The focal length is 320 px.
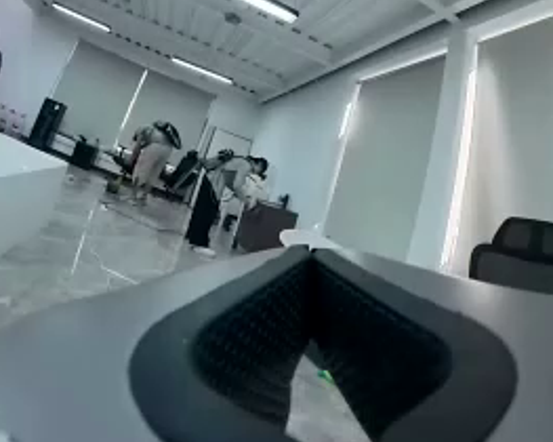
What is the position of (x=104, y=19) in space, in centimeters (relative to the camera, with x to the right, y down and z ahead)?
(-295.7, -301.4, 411.7)

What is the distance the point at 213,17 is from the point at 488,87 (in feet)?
11.743

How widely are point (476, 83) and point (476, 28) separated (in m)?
0.468

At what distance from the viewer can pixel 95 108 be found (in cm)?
479.5

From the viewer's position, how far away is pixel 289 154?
194.69 inches

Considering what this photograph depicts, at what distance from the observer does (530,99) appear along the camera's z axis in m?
1.630

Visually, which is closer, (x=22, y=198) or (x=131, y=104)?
(x=22, y=198)

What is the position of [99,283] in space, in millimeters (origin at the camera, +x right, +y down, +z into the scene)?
(-1194, 485, 2170)

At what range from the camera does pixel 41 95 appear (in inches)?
178.22

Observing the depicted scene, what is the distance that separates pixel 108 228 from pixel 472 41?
4.038 meters

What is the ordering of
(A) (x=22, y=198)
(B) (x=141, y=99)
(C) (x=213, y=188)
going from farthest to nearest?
(B) (x=141, y=99) → (C) (x=213, y=188) → (A) (x=22, y=198)

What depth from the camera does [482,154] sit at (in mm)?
2007

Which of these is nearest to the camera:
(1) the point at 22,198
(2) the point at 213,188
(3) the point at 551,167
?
(3) the point at 551,167

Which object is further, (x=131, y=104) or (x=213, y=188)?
(x=131, y=104)

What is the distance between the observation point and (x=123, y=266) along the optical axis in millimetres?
2617

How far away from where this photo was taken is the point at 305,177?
4317 mm

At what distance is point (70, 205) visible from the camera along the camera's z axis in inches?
140.11

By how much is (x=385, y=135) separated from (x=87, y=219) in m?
3.336

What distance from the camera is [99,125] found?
4.879 metres

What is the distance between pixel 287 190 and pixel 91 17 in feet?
13.905

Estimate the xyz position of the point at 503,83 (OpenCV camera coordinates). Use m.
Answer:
(1.683, -0.883, 1.824)

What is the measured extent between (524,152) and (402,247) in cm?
127.1
